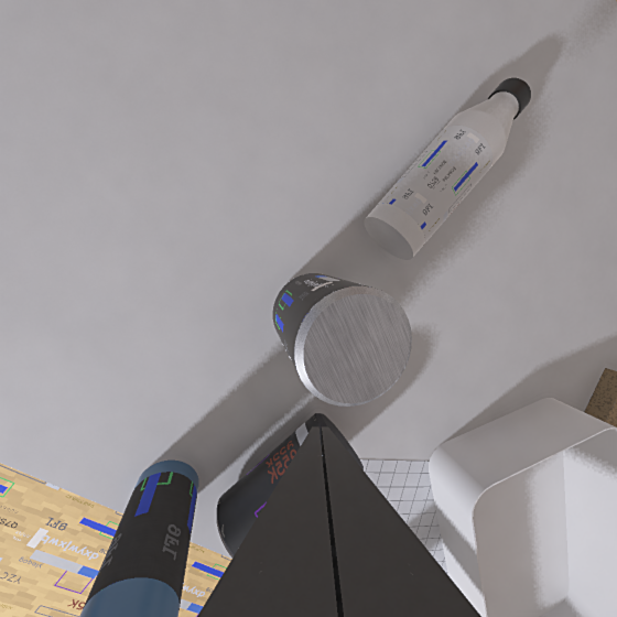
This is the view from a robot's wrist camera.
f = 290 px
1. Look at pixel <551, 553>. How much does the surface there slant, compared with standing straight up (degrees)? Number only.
90
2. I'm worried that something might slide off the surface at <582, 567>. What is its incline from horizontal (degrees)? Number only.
90
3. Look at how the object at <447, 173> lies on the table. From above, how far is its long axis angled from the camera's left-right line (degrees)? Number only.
47
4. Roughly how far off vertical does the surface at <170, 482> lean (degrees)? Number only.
0
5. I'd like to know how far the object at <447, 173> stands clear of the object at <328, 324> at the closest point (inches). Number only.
2.1
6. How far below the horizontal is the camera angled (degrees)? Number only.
72
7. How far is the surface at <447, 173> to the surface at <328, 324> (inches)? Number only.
6.3
